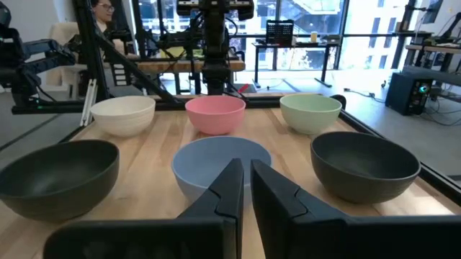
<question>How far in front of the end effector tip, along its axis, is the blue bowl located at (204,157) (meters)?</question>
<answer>0.258m in the pointing direction.</answer>
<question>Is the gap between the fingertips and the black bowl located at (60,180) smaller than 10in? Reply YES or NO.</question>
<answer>NO.</answer>
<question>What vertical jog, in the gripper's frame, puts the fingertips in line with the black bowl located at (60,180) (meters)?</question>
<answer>Move 0.151m down.</answer>
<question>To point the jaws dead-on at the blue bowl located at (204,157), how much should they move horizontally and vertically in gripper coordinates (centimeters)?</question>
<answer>You'd move 5.4cm left and 12.8cm down.</answer>
